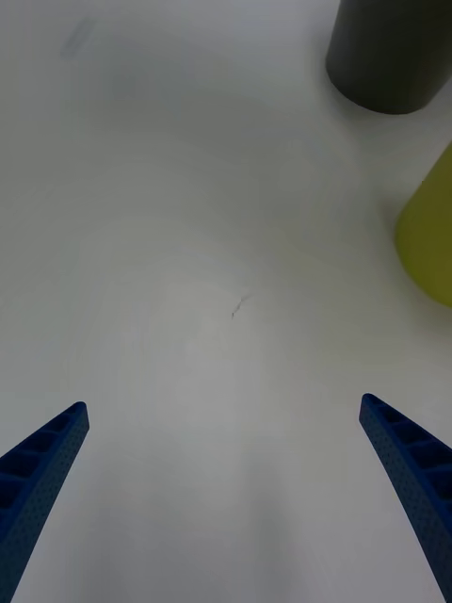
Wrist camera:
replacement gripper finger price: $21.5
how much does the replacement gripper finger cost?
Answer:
it costs $21.5.
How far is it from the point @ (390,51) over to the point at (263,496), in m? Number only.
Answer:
0.489
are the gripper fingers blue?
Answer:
yes, both gripper fingers are blue.
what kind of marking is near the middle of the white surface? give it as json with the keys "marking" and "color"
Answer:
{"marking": "thin scratch-like line", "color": "dark gray"}
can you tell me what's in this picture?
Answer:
two blue gripper fingers reach over a mostly empty white surface, with a dark gray rounded object and a yellow-green one partly visible at the right.
